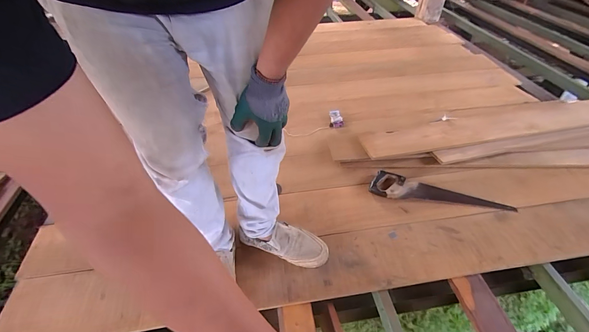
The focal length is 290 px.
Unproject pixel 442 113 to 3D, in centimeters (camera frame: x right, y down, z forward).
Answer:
(65.8, -23.3, 128.8)

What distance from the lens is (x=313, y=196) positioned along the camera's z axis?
0.974 m

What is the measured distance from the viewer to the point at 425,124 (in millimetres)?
1229

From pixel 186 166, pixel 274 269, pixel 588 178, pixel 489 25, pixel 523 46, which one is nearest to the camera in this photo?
pixel 186 166

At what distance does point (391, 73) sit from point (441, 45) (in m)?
0.564

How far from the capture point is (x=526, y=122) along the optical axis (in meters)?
1.245

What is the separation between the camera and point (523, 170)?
108.6 cm

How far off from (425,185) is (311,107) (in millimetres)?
640

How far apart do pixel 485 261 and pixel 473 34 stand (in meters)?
1.880

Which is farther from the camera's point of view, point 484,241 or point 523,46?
point 523,46

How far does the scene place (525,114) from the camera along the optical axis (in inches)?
51.39

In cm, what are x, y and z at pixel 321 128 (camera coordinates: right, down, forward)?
(11.7, -15.9, 124.6)

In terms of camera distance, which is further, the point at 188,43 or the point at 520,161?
the point at 520,161

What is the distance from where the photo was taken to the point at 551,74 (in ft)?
5.590

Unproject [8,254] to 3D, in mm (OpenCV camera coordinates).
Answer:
(-1703, 528, 1724)

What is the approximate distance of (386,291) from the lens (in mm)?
783

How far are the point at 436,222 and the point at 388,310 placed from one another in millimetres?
329

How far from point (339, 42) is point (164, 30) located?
158.2cm

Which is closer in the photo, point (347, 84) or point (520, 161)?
point (520, 161)

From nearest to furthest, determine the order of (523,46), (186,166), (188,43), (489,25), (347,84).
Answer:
(188,43)
(186,166)
(347,84)
(523,46)
(489,25)

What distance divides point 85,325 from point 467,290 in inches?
38.35

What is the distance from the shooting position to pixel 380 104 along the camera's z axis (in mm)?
1421

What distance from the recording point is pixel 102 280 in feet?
2.594
